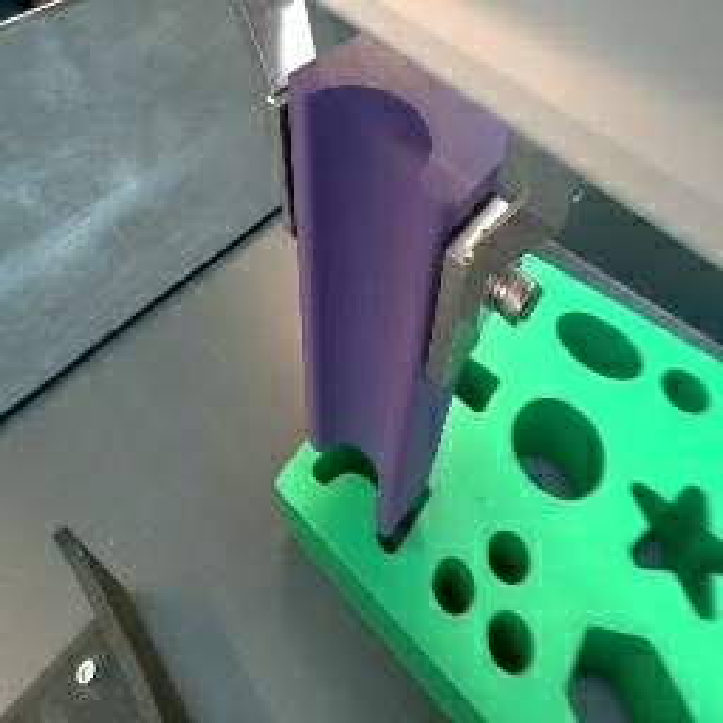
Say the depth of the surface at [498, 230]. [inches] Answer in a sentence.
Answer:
It's 4.1 inches away.
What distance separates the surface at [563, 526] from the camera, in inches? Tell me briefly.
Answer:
Approximately 9.2 inches.
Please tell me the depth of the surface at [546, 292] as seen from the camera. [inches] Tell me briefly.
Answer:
Maybe 12.6 inches.
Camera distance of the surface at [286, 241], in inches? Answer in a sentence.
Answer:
It's about 17.4 inches away.
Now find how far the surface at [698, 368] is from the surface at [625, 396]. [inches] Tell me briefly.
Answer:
~2.2 inches
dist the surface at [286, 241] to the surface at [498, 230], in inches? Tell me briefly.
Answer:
14.1 inches or so.
